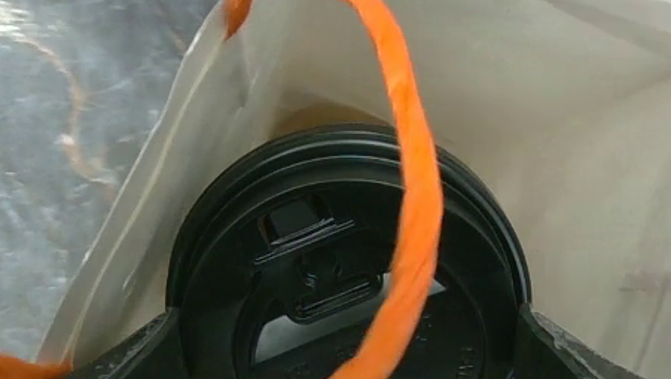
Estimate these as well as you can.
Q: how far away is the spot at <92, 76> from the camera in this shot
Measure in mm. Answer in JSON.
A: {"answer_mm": 347}
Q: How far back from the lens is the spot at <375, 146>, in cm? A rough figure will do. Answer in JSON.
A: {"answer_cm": 14}
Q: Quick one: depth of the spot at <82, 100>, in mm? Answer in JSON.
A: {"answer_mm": 345}
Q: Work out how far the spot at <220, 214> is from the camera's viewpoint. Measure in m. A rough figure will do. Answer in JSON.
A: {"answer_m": 0.14}
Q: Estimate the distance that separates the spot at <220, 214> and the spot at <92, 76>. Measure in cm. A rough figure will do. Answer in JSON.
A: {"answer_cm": 24}
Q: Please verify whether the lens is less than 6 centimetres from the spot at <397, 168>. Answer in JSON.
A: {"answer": false}
